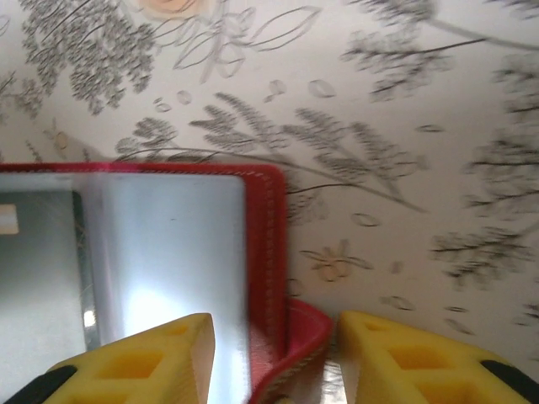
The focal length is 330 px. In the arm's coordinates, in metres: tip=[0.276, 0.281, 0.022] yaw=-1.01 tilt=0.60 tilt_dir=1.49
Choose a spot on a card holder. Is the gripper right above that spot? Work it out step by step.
Card holder: pixel (289, 332)
Spot straight below the gripper: (287, 316)
Offset right in the image: about 0.000 m
Offset up in the image: about -0.006 m
Image right, in the arm's axes = (cos(yaw), sin(yaw)) = (cos(-1.01), sin(-1.01)) = (0.532, -0.847)
Image up, in the arm's axes = (-sin(yaw), cos(yaw)) = (0.847, 0.532)
Move = offset right * image right + offset up * image up = 0.000 * (0.532, -0.847) + (-0.006) * (0.847, 0.532) = (-0.005, -0.003) m
Target = tip + move = (0.276, 0.281) + (-0.005, -0.003) = (0.271, 0.278) m
Distance to move = sqrt((-0.005)^2 + (-0.003)^2) = 0.006 m
Lined up (within 0.02 m)? 0.006 < 0.02, so yes
